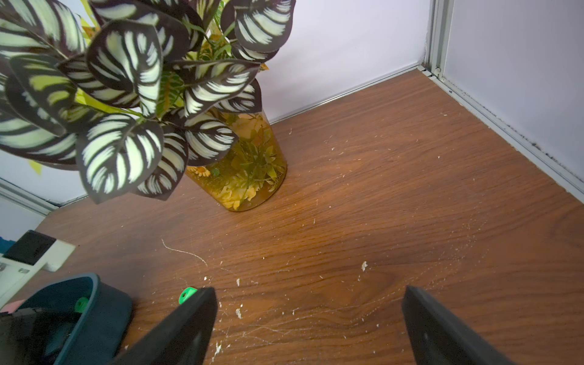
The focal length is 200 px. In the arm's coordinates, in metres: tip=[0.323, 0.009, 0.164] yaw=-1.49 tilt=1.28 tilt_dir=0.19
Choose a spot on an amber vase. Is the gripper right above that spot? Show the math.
Amber vase: at (244, 178)
Where the gripper would land: (357, 355)
Error right in the image ≈ -0.125 m
Error up in the image ≈ 0.200 m
Image right, in the arm's axes = (cos(yaw), sin(yaw)) = (cos(-1.49), sin(-1.49)) = (0.081, -0.997)
Image up, in the arm's axes = (-sin(yaw), cos(yaw)) = (0.997, 0.081)
Move = error right · image right + error up · image up = -0.125 · (0.081, -0.997) + 0.200 · (0.997, 0.081) = (0.189, 0.141) m
New position = tip + move = (0.323, 0.009) + (0.189, 0.141) = (0.512, 0.150) m
Length of the move = √(0.189² + 0.141²) = 0.236 m
Lined up (within 0.02 m)? 0.236 ≥ 0.02, so no
